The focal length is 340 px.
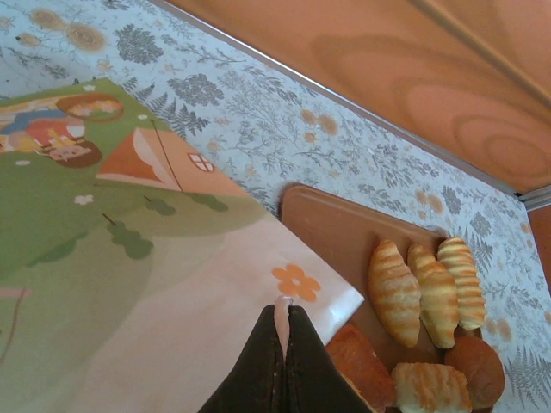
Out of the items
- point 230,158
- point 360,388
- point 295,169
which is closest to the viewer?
point 360,388

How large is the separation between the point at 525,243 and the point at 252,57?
715 millimetres

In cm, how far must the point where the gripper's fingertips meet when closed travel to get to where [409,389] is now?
38.3

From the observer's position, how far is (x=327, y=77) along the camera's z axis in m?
0.601

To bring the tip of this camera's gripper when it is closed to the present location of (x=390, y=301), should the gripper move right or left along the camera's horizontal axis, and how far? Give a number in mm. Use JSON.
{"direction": "right", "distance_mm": 146}

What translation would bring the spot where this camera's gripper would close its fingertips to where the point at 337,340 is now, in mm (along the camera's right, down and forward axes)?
(67, 118, 280)

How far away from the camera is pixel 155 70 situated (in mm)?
424

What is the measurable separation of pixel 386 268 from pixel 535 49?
1.407ft

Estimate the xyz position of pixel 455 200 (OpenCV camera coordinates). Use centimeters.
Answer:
(35.9, -1.0, 66.7)

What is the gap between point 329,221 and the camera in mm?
473

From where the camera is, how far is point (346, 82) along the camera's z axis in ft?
1.993

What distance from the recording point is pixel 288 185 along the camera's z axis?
46.4cm

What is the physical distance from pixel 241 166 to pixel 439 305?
1.099 feet

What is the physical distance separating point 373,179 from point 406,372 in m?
0.293

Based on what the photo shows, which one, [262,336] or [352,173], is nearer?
[262,336]

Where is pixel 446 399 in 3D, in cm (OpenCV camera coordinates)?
(20.4, 23.3, 39.9)

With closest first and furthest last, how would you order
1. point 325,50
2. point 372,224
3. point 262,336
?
point 262,336 < point 372,224 < point 325,50

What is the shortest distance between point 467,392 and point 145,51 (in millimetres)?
602

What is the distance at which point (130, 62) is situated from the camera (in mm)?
410

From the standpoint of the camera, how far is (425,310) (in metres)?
0.476

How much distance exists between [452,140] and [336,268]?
1.528 feet

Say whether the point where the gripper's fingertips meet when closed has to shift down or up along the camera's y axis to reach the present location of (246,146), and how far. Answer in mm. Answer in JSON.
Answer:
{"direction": "up", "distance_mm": 112}

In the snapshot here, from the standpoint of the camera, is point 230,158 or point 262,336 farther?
point 230,158

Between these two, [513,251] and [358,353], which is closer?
[358,353]

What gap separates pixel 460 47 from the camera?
53.5 cm

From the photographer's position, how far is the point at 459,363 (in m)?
0.456

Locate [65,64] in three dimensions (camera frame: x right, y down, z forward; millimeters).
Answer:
(-233, -156, 367)
